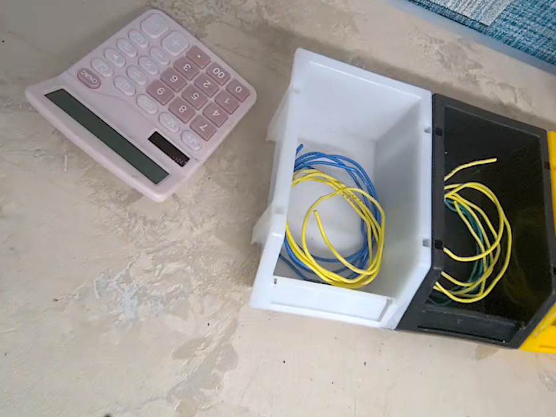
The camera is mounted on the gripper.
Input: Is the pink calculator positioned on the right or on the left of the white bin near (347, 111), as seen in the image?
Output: Left
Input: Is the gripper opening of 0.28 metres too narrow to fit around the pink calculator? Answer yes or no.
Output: No
